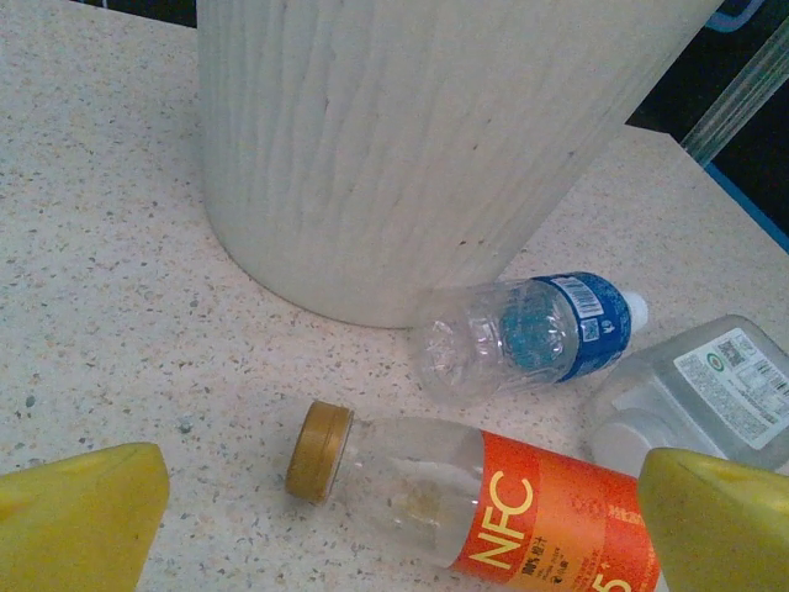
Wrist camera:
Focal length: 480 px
> If the picture were mirrored top-to-bottom, would the blue-labelled bottle at 531,336 then sit nearer the top edge than the orange NFC bottle at 493,500? Answer in JSON.
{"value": "no"}
> If y grows downward from the top of the photo, does the blue-labelled bottle at 531,336 have a smaller y than the orange NFC bottle at 493,500? Answer in JSON.
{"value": "yes"}
